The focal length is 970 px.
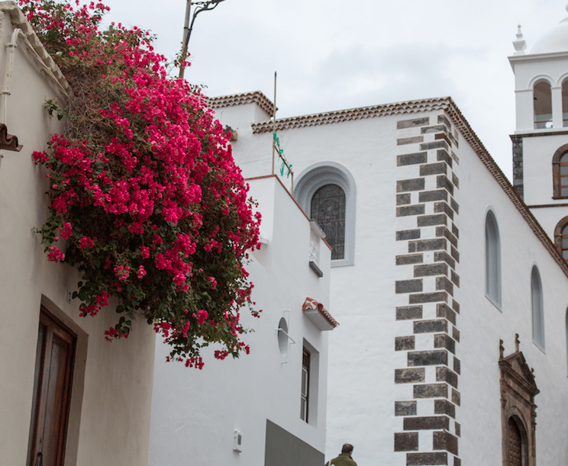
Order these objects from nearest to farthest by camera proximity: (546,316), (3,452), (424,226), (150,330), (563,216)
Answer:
1. (3,452)
2. (150,330)
3. (424,226)
4. (546,316)
5. (563,216)

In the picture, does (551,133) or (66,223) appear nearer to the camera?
(66,223)

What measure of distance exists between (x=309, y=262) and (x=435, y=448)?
4.08m

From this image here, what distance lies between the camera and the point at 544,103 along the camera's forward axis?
3529cm

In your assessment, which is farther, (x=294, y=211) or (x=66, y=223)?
(x=294, y=211)

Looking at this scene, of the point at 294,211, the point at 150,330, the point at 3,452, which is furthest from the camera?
the point at 294,211

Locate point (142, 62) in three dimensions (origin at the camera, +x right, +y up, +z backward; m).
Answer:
(-1.08, 1.30, -7.45)

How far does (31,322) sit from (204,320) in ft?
4.98

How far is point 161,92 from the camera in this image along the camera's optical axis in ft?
23.2

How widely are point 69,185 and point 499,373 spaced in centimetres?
1333

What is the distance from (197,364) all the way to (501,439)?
1119cm

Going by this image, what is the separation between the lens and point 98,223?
6.74 meters

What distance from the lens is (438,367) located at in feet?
51.2

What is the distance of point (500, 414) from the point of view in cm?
1812

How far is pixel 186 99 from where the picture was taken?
7456 millimetres

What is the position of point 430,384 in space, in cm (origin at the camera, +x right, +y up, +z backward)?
(238, -245, -1557)

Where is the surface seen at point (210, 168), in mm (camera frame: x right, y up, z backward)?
(-577, 502, -7589)

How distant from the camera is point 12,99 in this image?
20.8 feet

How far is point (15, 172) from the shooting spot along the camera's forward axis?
6.31m

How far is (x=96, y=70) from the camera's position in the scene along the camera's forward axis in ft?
24.0

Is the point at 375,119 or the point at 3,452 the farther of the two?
the point at 375,119

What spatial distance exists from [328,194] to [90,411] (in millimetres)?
11016

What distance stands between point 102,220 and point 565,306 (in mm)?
19959
